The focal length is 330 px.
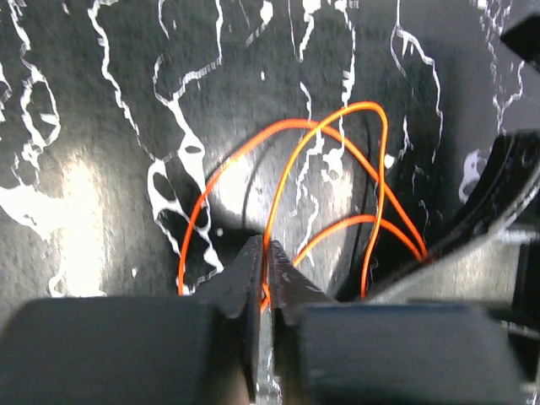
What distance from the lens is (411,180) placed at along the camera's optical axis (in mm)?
173

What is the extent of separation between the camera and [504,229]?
12.1cm

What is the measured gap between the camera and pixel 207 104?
13.7cm

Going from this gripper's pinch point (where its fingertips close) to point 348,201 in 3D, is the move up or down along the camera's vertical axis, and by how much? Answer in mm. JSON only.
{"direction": "up", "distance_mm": 21}

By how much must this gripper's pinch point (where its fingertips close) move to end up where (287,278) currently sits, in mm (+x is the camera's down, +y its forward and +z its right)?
(3, -50, 7)

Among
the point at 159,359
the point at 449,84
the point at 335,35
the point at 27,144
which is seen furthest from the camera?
the point at 449,84

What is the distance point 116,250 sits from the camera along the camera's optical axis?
0.442ft

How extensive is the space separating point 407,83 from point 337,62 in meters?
0.040

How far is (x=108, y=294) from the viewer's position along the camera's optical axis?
0.448 ft

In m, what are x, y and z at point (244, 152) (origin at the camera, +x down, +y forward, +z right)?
(-0.023, 0.144, -0.012)

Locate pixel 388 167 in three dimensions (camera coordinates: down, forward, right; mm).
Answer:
(-19, 168, 60)

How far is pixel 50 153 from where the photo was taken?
12.2cm

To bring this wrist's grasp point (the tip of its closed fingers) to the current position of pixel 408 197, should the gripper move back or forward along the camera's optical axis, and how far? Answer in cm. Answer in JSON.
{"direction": "forward", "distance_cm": 2.5}

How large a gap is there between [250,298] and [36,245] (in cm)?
9.5

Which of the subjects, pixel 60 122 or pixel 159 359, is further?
pixel 60 122

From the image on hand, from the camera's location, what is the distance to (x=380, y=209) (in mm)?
169

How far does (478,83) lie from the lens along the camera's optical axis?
0.177 meters

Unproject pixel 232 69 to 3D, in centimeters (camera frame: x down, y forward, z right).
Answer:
(-5.7, 13.7, -1.6)

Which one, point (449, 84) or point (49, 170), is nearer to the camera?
point (49, 170)

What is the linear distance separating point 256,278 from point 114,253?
68 mm

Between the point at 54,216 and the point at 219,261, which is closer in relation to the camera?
the point at 54,216

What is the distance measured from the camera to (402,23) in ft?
0.517

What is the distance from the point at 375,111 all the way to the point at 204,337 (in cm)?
14.9

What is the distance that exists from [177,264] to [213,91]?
0.075 metres

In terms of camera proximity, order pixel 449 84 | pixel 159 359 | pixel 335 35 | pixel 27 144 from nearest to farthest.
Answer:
pixel 159 359 < pixel 27 144 < pixel 335 35 < pixel 449 84

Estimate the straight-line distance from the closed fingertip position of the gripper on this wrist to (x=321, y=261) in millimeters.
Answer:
33
